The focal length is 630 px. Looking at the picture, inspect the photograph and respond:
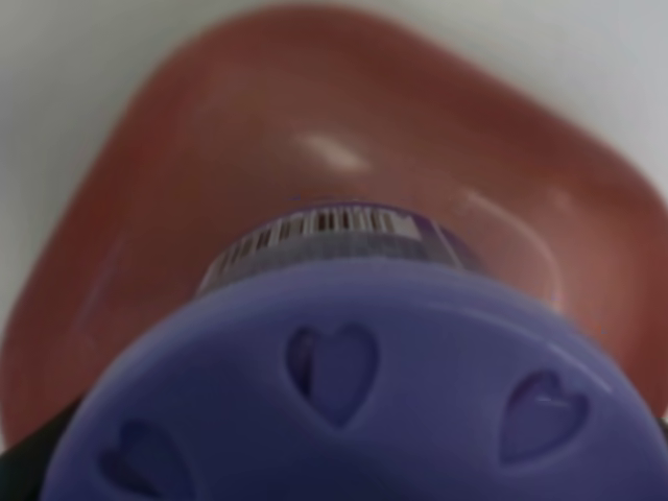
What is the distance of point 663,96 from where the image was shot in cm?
15.4

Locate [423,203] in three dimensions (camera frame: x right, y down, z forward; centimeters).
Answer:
(2.3, -1.3, 15.9)

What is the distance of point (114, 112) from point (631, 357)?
0.144 metres

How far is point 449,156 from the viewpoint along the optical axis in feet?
0.519

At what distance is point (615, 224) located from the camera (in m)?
0.160

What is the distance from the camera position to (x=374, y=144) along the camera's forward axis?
158mm

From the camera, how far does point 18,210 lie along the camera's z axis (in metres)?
0.156

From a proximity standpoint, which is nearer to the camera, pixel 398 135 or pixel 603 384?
pixel 603 384

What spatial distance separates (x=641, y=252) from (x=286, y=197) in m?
0.091

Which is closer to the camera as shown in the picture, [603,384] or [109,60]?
[603,384]

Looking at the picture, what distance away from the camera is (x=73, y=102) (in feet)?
0.505

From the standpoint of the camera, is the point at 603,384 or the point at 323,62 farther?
the point at 323,62

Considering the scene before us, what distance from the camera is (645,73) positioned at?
0.504 feet

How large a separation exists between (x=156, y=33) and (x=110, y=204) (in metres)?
0.043

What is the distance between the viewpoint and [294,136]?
157mm

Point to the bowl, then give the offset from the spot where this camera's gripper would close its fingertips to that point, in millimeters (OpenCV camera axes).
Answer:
[262, 137], offset (-22, -60, 37)

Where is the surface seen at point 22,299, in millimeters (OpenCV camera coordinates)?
(-78, 11, 159)
